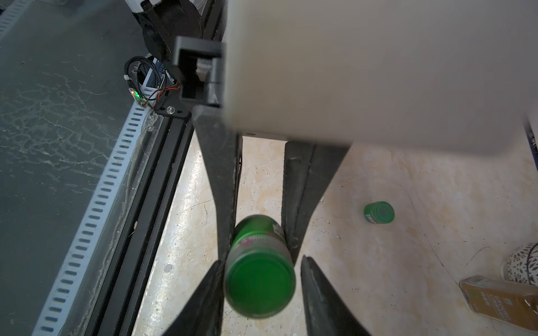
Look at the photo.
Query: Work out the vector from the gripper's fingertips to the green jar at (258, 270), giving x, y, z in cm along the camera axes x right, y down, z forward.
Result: (-0.2, -0.6, -1.2)
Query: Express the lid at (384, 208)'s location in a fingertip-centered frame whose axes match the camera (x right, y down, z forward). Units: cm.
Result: (19.9, 2.0, 21.4)
